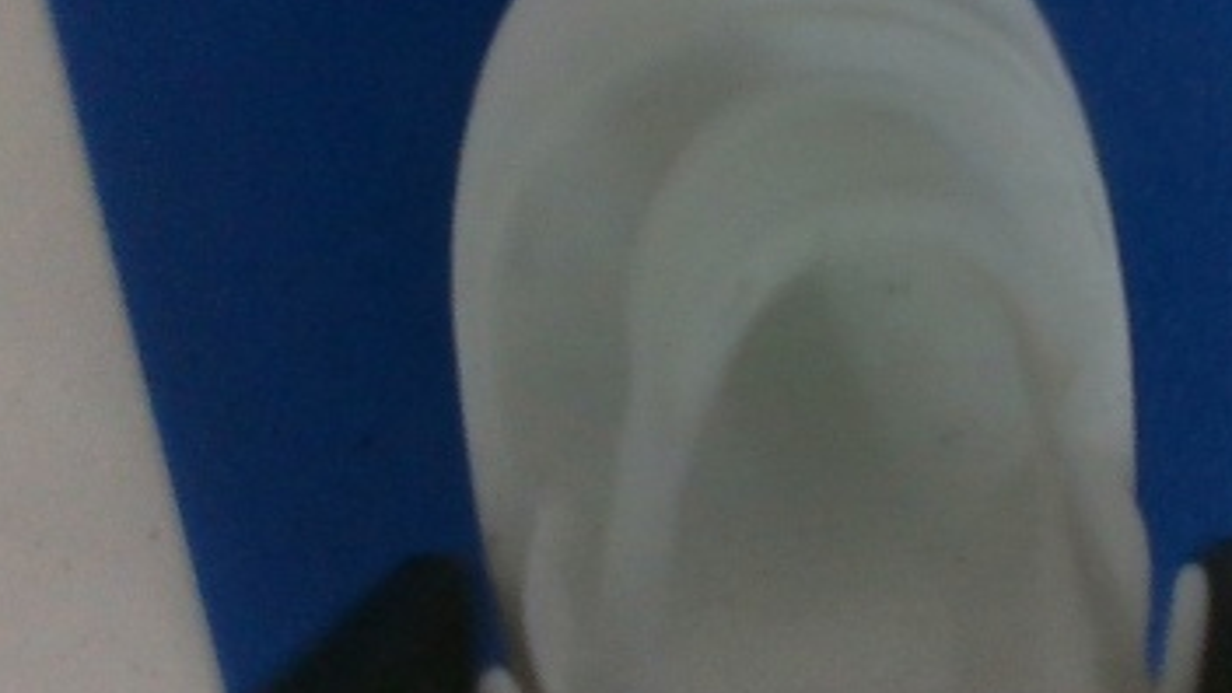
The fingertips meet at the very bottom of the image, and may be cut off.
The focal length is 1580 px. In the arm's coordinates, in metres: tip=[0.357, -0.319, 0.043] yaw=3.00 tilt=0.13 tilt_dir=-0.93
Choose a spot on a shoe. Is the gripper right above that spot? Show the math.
Shoe: at (813, 313)
Spot straight below the gripper: (844, 656)
Error right in the picture ~ -0.002 m
Error up in the picture ~ 0.025 m
Picture right, in the arm's axes = (cos(yaw), sin(yaw)) = (cos(3.00), sin(3.00)) = (-0.990, 0.141)
Picture up, in the arm's axes = (-sin(yaw), cos(yaw)) = (-0.141, -0.990)
Move = error right * picture right + error up * picture up = -0.002 * (-0.990, 0.141) + 0.025 * (-0.141, -0.990) = (-0.002, -0.025) m
Goal = tip + move = (0.357, -0.319) + (-0.002, -0.025) = (0.355, -0.344) m
Length of the move = sqrt((-0.002)**2 + (-0.025)**2) = 0.025 m
Lined up (within 0.02 m)? 0.025 >= 0.02, so no
